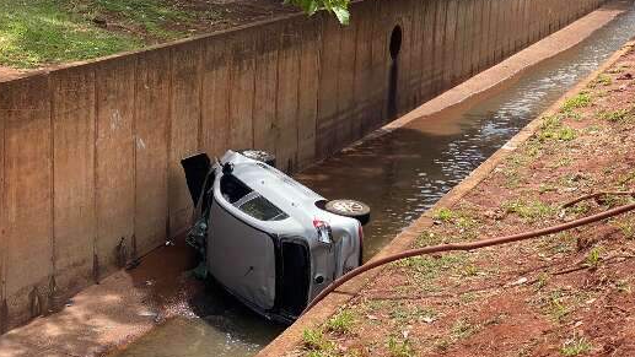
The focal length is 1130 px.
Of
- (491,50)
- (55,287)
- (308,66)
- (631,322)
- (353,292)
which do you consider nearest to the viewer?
(631,322)

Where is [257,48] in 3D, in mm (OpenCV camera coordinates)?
(-1095, -2371, 20643)

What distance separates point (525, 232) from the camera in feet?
41.8

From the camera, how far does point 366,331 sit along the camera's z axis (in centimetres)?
1068

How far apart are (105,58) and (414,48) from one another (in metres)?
12.9

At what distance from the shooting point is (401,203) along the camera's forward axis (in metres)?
20.7

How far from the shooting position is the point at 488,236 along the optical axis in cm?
1331

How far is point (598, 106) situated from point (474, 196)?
623 centimetres

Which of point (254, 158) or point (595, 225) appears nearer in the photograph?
point (595, 225)

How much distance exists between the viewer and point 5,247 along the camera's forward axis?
47.1 feet

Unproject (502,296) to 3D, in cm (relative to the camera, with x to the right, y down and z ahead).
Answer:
(179, 114, 1090)

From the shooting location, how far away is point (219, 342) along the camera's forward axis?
48.0 ft

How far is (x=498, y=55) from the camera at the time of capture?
3583 centimetres

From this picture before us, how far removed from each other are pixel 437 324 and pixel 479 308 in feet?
1.49

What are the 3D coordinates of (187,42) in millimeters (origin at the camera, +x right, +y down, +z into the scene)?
(-2102, -2202, 18338)

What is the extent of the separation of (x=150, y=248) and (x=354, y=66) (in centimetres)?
882

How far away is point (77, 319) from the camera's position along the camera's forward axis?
15.0 meters

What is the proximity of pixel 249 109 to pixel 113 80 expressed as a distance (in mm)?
4405

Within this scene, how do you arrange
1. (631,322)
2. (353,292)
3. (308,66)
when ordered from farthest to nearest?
(308,66) → (353,292) → (631,322)

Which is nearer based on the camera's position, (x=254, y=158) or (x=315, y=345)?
(x=315, y=345)

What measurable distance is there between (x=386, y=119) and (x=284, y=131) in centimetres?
540

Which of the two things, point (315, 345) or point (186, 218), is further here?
point (186, 218)

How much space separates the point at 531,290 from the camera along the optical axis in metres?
10.8
